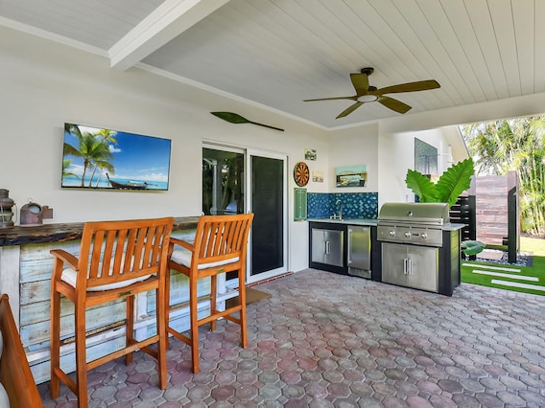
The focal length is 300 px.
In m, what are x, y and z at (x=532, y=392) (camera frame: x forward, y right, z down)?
(1.90, 1.64, 1.19)

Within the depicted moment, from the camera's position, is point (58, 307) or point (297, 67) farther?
point (297, 67)

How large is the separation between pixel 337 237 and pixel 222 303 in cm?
243

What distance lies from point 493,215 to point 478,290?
12.4ft

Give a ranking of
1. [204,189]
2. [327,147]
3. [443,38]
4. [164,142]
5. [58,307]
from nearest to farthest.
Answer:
[58,307]
[443,38]
[164,142]
[204,189]
[327,147]

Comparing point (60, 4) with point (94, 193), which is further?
point (94, 193)

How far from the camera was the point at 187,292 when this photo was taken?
9.07ft

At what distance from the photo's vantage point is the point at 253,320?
2998 millimetres

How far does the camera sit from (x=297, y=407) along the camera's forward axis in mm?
1762

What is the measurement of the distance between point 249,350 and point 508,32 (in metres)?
3.38

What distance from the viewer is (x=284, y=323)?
2939 mm

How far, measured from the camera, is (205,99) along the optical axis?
3.65 metres

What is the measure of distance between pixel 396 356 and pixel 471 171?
11.9ft

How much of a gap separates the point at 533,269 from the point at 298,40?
17.9 ft

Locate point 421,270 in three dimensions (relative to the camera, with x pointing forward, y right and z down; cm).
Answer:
(398, 198, 88)

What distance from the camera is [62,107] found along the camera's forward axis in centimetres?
253

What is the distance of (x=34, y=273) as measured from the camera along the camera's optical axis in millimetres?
1927

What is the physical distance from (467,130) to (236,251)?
1212 cm

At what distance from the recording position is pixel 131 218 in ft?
9.71

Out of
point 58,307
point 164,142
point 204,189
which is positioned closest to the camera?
point 58,307

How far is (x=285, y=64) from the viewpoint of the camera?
3072 millimetres

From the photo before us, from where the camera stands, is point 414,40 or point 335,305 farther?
point 335,305

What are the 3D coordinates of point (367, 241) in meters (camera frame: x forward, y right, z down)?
(4.54, 1.44, 0.57)
